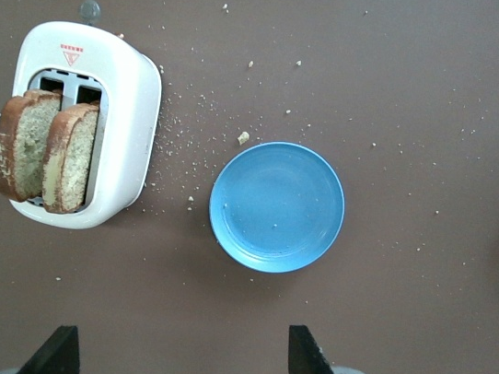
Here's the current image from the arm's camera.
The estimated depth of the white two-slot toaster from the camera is 36 cm.
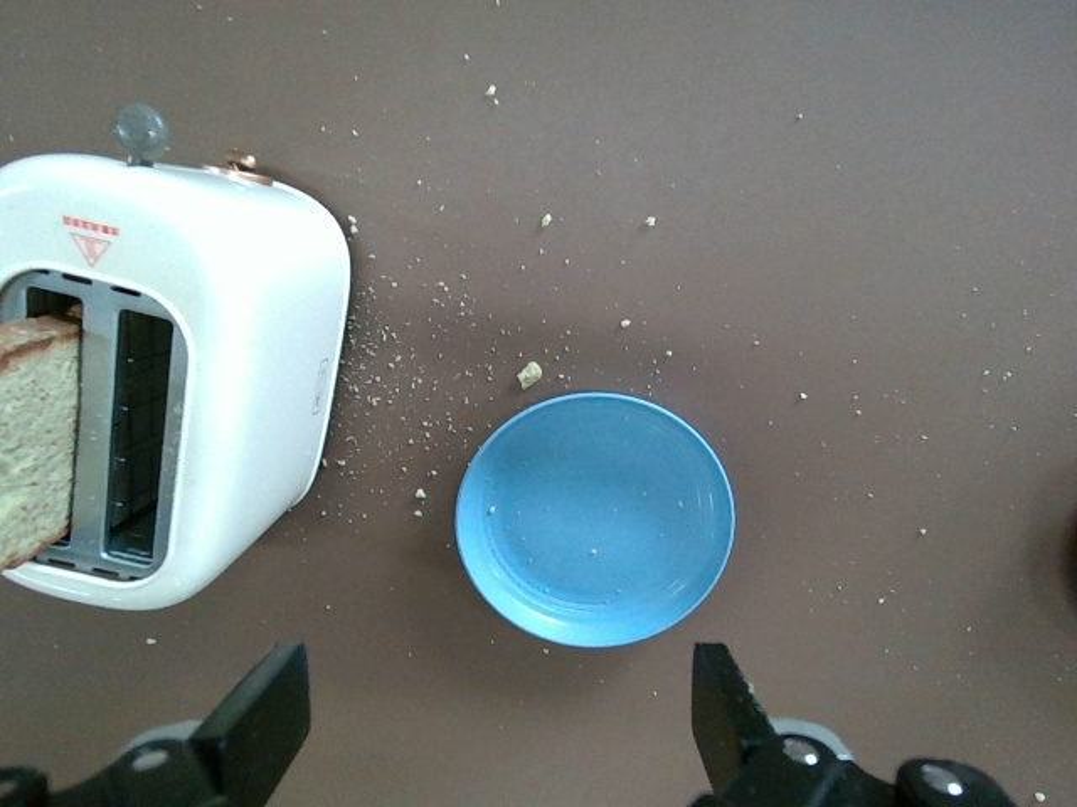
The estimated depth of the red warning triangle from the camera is 28 cm.
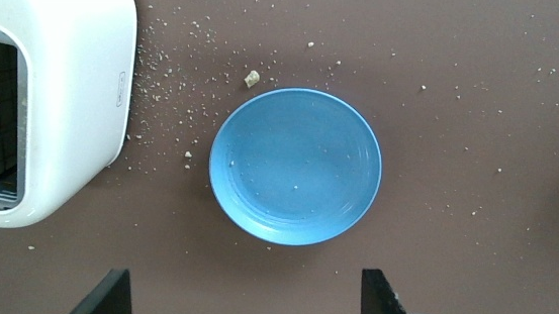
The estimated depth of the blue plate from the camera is 46 cm.
